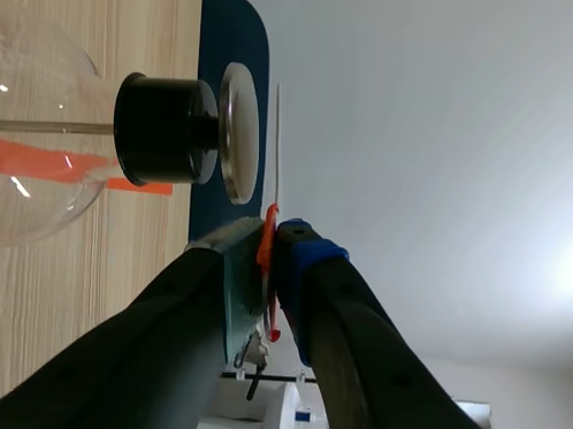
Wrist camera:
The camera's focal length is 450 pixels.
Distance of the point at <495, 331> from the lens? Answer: It's about 212.1 cm away.
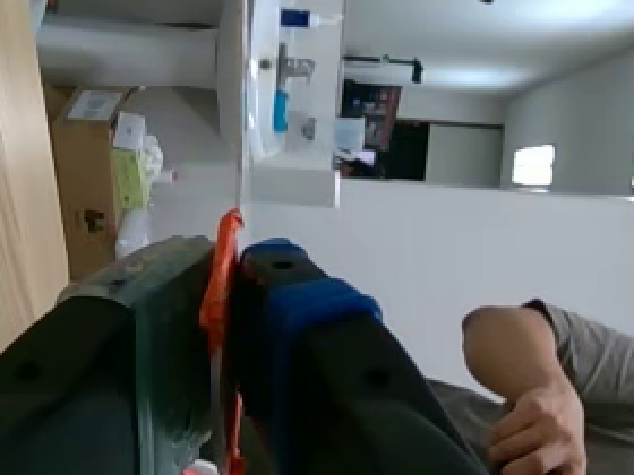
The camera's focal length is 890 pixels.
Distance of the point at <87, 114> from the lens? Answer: It's about 206.6 cm away.
